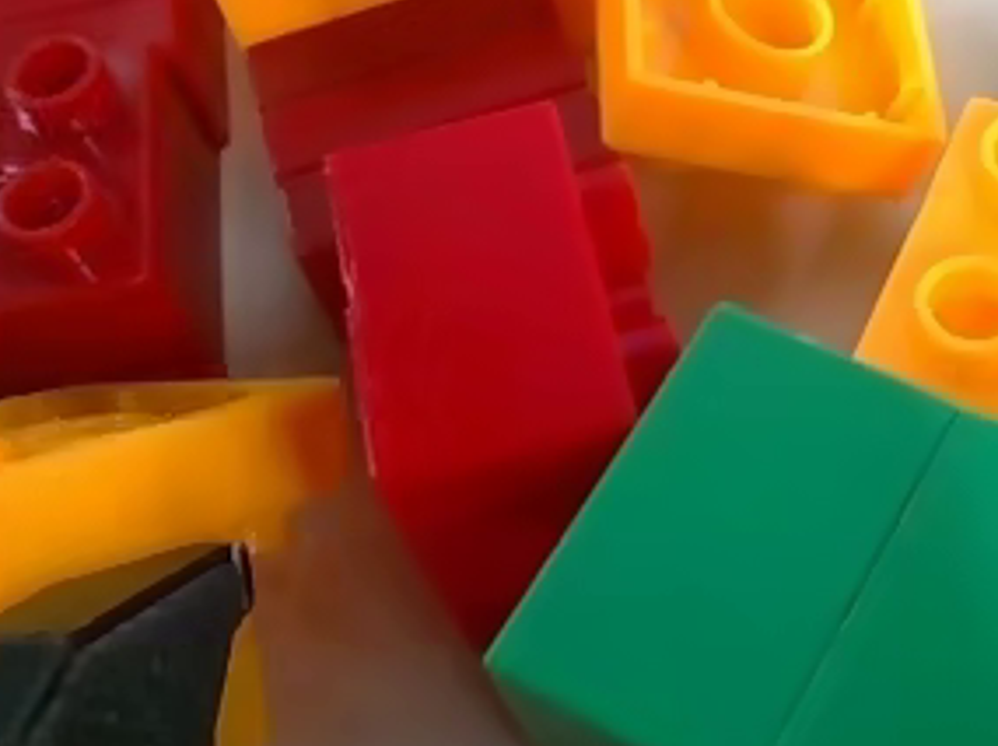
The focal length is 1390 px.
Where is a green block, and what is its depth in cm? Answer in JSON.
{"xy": [670, 632], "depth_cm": 8.6}
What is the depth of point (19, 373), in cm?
11.6
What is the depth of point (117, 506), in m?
0.09
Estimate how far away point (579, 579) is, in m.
0.09
